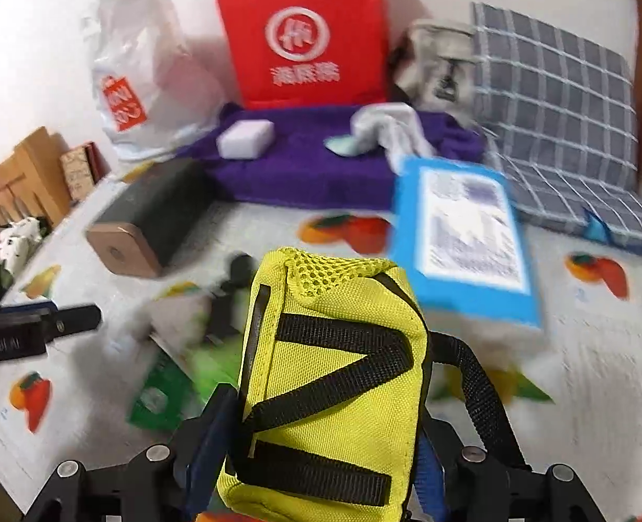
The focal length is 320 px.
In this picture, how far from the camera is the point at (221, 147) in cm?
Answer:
39.1
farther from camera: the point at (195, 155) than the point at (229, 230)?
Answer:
Yep
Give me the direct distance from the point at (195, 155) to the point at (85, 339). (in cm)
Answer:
26.5
